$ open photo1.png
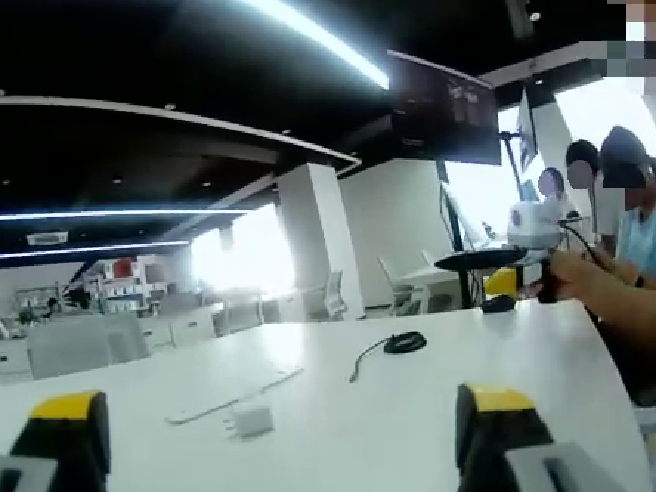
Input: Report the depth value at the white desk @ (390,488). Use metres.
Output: 0.21 m
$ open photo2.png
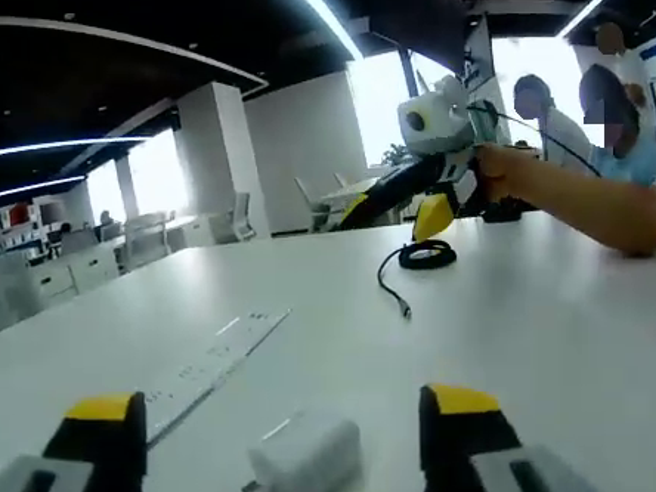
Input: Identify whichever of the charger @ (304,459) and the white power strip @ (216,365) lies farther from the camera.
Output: the white power strip
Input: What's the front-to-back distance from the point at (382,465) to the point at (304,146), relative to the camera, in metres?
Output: 4.57 m
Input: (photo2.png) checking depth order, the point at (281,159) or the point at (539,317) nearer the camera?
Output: the point at (539,317)
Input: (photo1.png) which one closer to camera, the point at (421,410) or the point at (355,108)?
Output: the point at (421,410)
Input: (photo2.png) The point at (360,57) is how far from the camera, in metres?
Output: 4.01 m
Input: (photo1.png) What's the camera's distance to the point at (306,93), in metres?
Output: 3.25 m
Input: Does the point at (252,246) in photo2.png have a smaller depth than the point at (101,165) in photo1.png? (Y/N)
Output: Y
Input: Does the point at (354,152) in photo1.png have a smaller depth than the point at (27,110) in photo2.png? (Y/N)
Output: N
